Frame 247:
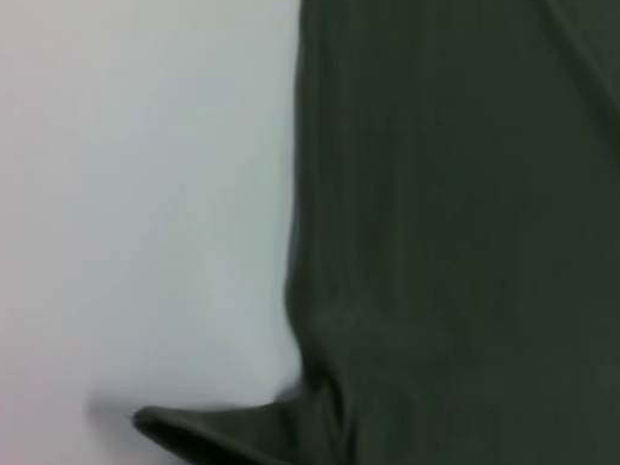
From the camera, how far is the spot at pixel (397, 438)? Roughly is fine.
0.32m.
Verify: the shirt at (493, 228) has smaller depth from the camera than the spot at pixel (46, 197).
No.
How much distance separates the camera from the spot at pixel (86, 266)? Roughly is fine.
0.26m.
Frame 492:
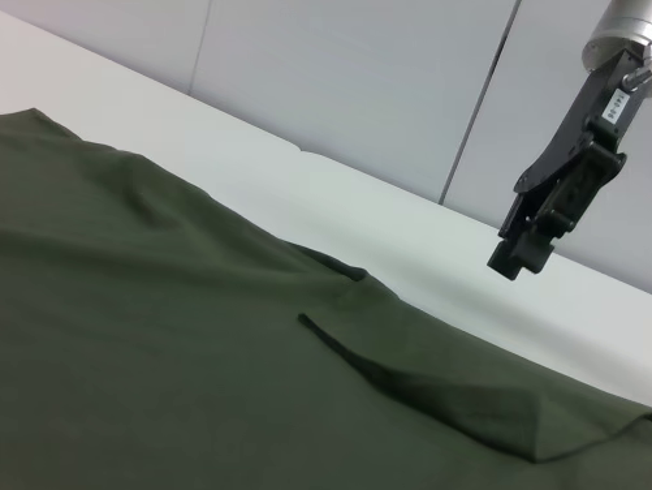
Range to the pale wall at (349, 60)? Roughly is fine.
0.99m.
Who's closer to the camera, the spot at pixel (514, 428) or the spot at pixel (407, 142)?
The spot at pixel (514, 428).
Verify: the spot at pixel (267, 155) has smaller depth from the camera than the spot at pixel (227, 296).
No.
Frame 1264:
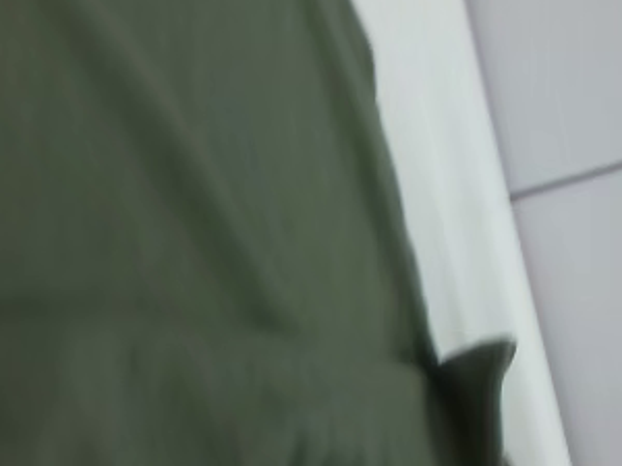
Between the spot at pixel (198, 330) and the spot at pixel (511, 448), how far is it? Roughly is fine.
0.42m.
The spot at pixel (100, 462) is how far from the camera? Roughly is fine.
0.31m.
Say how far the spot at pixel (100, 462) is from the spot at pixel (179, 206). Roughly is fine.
0.11m.
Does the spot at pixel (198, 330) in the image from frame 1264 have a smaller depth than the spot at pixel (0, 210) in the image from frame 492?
Yes.
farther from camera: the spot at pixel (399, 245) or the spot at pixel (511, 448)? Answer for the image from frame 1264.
The spot at pixel (511, 448).
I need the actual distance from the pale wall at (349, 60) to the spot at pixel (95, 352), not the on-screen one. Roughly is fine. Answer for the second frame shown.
0.64m.
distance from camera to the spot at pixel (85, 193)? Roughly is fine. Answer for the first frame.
0.27m.
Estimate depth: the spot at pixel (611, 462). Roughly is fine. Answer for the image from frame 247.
0.43m.
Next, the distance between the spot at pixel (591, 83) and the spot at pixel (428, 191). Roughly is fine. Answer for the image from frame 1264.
0.29m.
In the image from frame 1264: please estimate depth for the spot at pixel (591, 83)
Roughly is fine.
0.96m.
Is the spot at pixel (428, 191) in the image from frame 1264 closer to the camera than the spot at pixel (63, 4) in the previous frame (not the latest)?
Yes.
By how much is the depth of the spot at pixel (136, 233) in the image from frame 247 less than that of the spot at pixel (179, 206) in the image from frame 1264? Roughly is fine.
0.12m.
